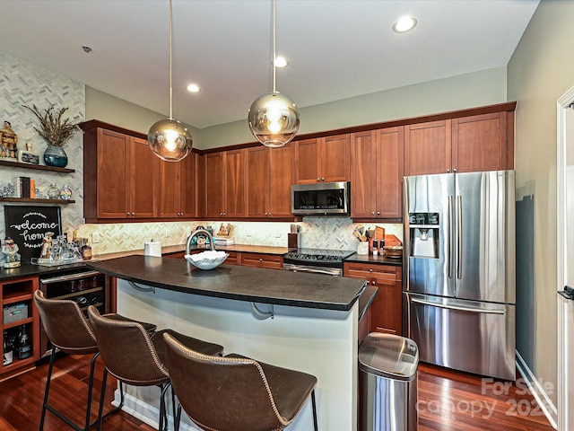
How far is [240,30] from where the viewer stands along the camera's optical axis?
2584 millimetres

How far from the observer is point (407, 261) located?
2.90 metres

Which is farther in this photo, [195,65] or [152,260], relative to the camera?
[195,65]

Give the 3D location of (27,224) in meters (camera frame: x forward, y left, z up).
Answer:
(3.16, 2.84, -0.09)

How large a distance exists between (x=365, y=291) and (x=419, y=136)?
217 cm

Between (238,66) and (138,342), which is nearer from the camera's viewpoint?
(138,342)

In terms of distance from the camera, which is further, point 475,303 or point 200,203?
point 200,203

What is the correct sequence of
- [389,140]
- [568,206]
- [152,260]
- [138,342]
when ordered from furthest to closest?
1. [389,140]
2. [152,260]
3. [568,206]
4. [138,342]

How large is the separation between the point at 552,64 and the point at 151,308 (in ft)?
11.0

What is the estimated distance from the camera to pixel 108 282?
132 inches

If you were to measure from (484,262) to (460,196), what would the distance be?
2.06 ft

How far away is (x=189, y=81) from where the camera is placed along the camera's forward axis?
140 inches

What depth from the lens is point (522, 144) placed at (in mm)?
2680

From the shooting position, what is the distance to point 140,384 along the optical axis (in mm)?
1425

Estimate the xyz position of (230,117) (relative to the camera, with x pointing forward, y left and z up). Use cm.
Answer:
(484, 95, 164)

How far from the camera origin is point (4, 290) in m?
2.75

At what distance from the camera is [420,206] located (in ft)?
9.41

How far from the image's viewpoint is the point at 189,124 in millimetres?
5215

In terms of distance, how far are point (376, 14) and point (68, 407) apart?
391 cm

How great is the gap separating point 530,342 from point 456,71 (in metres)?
2.86

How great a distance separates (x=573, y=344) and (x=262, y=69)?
3517 millimetres

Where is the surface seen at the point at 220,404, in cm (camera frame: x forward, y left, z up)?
(106, 25, -69)

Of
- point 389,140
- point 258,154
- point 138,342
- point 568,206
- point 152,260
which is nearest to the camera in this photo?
point 138,342
